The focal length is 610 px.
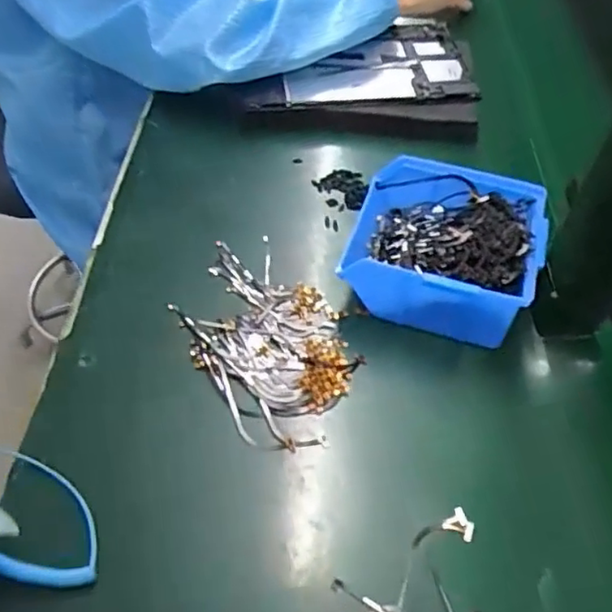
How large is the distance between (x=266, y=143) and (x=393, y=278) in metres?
0.242

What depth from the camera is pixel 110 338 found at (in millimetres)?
566

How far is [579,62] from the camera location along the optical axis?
945 millimetres

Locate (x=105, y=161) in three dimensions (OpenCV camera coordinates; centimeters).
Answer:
(-26.0, -18.6, 79.0)

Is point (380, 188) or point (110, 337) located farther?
point (110, 337)

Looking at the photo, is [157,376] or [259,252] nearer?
[259,252]

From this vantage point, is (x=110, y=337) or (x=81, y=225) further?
(x=81, y=225)

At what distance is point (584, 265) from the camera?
40.1 cm

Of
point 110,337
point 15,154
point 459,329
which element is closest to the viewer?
point 459,329

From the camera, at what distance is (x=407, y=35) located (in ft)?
2.284

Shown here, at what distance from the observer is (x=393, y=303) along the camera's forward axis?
441 mm

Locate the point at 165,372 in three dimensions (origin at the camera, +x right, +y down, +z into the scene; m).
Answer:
(-0.133, 0.063, 0.579)

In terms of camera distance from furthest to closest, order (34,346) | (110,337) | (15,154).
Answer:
(34,346) > (15,154) > (110,337)

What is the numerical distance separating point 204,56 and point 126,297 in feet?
0.793

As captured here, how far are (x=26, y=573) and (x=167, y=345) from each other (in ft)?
0.844

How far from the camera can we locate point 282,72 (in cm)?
60.5

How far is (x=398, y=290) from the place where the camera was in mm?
426

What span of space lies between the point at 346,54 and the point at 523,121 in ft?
1.634

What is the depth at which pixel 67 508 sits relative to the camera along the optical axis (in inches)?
15.16

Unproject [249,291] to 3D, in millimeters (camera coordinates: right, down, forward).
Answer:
(-44, -11, 474)

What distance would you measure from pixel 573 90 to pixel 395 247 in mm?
693

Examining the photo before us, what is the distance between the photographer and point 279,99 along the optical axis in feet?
1.958

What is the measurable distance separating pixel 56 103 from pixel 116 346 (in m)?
0.373
